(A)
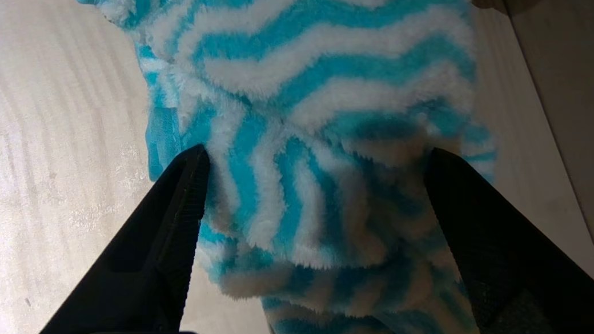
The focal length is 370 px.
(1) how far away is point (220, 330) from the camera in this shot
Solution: Roughly 209 millimetres from the viewpoint.
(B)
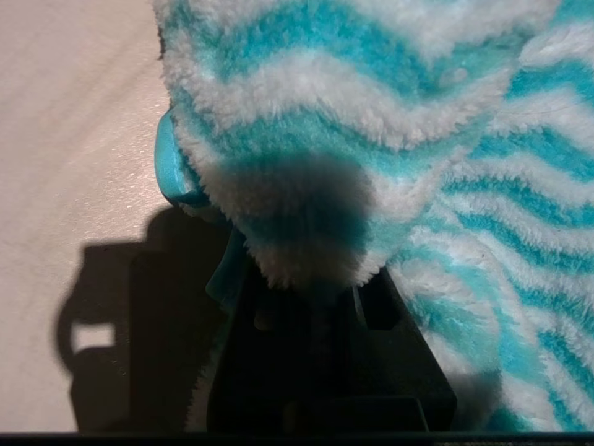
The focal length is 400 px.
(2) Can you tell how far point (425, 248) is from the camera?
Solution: The depth is 113 millimetres.
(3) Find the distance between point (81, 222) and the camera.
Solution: The camera is 112 millimetres from point (81, 222).
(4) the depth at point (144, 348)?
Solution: I'd estimate 116 millimetres.
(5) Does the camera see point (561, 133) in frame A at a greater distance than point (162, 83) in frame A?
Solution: yes
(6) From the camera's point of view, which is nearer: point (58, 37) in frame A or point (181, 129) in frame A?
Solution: Point (181, 129) in frame A, I think.
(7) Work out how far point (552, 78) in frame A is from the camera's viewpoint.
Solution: Roughly 218 millimetres.
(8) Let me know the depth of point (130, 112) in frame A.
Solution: Estimated at 222 millimetres.
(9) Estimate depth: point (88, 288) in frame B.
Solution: About 113 millimetres.
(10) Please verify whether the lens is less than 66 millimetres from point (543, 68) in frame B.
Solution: no
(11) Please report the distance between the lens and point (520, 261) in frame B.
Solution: 126 millimetres.
